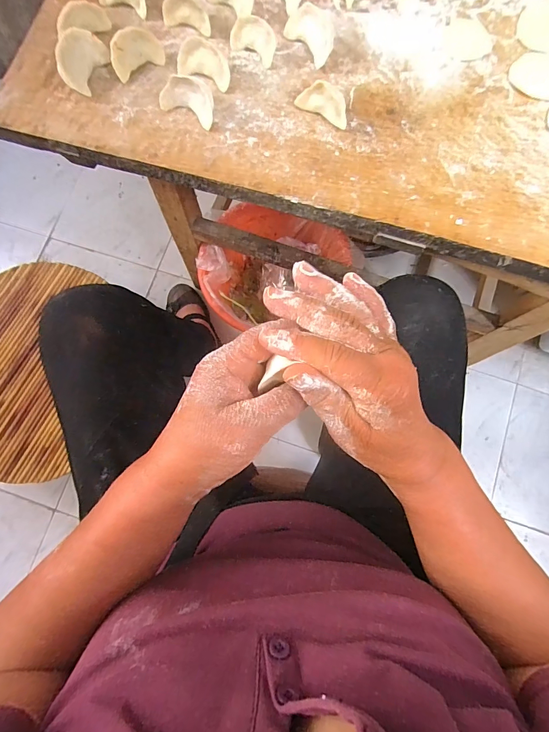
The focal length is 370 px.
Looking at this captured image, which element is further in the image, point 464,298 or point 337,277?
point 464,298

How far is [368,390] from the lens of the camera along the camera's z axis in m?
0.213

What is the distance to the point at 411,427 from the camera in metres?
0.229

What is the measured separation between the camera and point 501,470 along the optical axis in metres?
0.786

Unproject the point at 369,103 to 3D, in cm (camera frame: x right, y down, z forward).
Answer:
(10.3, -28.6, 39.7)

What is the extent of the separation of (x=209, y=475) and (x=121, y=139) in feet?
1.221

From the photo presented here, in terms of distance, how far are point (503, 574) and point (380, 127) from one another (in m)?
0.423

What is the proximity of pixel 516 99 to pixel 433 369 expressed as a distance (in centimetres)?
30.4

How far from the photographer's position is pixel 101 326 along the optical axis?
396 mm

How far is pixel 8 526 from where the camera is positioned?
0.755m

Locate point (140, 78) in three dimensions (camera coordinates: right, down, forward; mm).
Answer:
(-147, -315, 402)

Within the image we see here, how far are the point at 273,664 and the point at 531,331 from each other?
0.539 m

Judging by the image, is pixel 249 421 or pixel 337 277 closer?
pixel 249 421

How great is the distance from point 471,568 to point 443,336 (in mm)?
223

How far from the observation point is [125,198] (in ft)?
2.940

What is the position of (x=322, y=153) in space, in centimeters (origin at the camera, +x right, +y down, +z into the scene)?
(5.1, -22.4, 38.5)

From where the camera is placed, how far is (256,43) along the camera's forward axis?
15.52 inches

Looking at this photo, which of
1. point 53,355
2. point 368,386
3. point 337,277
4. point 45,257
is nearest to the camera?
point 368,386

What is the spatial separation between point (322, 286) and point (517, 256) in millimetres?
252

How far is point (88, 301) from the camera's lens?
38.1 centimetres

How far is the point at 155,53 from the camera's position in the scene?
0.395 m

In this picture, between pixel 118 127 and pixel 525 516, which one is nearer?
pixel 118 127

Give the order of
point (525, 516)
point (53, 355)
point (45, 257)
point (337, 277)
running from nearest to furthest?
point (53, 355) → point (337, 277) → point (525, 516) → point (45, 257)
